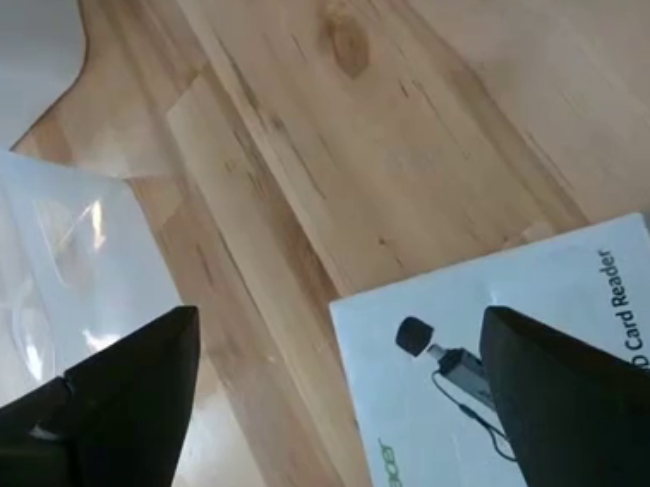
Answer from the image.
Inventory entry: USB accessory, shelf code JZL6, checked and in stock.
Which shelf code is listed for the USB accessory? The shelf code listed is JZL6.
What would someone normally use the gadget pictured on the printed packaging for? Reading memory cards
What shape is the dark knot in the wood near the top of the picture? Roughly oval
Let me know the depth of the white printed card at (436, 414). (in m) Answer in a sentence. The depth is 0.199 meters.
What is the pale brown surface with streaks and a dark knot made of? Wood
